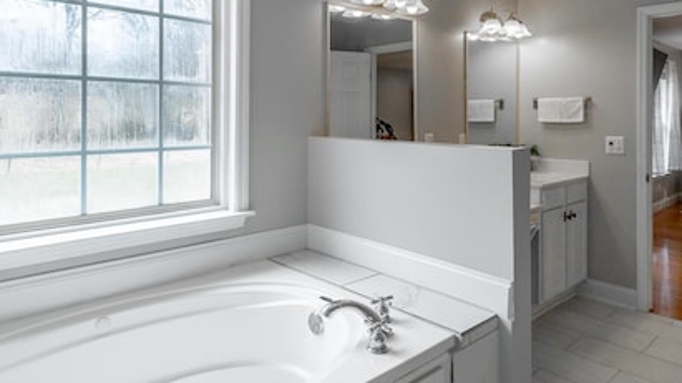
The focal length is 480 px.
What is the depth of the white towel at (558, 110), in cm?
355.9
